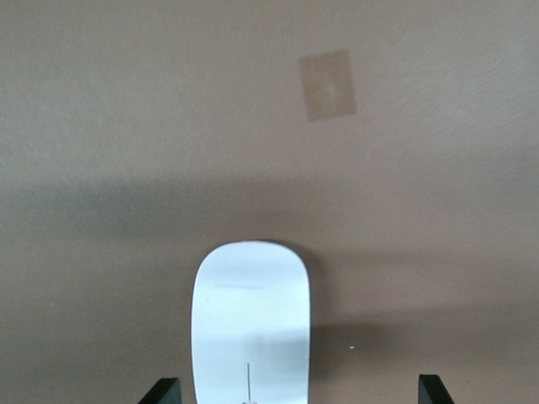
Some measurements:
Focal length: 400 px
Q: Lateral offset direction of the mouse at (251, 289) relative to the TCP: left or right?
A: I'd say left.
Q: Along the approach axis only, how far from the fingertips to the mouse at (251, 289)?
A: 0.036 metres along the approach axis.
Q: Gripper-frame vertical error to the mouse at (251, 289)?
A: Go 0.031 metres up.
